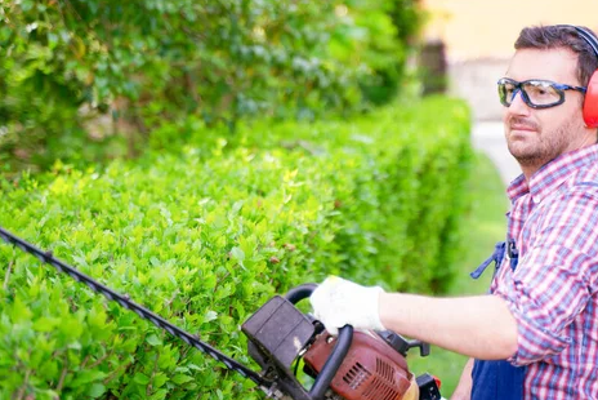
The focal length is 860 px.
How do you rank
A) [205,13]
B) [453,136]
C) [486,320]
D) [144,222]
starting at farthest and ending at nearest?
[453,136] → [205,13] → [144,222] → [486,320]

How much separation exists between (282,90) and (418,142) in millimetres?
1245

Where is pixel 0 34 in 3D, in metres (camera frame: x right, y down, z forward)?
(-1.46, -0.81, 4.24)

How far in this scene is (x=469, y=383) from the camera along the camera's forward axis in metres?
2.80

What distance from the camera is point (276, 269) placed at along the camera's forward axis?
3071mm

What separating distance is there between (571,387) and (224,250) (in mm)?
1131

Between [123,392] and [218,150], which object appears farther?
[218,150]

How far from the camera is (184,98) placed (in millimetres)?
6224

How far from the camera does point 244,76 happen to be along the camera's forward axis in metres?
6.27

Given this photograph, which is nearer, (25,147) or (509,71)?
(509,71)

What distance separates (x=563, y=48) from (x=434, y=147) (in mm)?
4364

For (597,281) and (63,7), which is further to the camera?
(63,7)

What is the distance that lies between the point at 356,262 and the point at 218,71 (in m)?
2.43

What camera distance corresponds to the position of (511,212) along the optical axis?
2.51 meters

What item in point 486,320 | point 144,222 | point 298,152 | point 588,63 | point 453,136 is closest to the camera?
point 486,320

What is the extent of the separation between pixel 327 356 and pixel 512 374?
546 mm

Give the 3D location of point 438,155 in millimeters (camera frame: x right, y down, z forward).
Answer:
(1142, -363, 7044)

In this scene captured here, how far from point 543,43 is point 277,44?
4.46 metres

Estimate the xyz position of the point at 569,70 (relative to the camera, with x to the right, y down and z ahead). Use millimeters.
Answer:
(751, -360, 2403)

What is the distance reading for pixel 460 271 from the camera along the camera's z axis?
29.7ft

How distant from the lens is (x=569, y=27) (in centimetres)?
243

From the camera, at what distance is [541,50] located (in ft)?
7.98

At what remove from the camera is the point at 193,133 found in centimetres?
588
